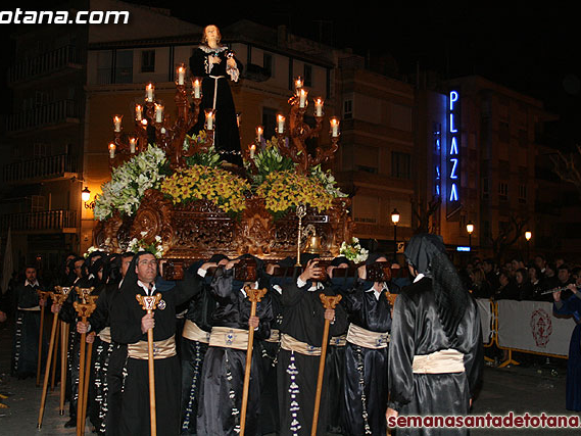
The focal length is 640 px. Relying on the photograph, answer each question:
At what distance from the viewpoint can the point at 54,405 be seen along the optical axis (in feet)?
33.7

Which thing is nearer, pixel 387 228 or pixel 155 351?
pixel 155 351

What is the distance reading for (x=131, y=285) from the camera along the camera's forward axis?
690 centimetres

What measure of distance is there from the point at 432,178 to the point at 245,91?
14.0 meters

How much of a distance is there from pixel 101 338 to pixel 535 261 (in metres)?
11.7

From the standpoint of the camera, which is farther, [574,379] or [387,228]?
[387,228]

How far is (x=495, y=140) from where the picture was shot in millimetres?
43273

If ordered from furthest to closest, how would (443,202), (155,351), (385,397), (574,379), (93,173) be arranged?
1. (443,202)
2. (93,173)
3. (574,379)
4. (385,397)
5. (155,351)

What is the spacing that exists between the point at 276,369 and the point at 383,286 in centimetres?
184

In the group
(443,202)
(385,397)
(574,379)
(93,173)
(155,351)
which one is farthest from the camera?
(443,202)

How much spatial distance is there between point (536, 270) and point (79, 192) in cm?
2474

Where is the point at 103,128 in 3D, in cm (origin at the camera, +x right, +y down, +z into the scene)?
(-929, -447, 3219)

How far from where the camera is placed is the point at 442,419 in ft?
17.1

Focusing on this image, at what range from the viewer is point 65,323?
9.51 meters

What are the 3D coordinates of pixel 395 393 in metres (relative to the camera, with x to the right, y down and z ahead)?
(0.83, 1.38, 5.03)

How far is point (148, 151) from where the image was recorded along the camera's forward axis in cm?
925

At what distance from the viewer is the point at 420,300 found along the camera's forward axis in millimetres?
5197

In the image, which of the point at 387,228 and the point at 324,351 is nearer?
the point at 324,351

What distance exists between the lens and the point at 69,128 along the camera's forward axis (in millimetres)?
33944

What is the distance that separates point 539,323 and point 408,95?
27.0 m

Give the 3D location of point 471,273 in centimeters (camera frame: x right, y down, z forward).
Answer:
(489, 149, 1729)

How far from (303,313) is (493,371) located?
7.58m

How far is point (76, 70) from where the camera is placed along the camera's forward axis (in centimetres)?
3315
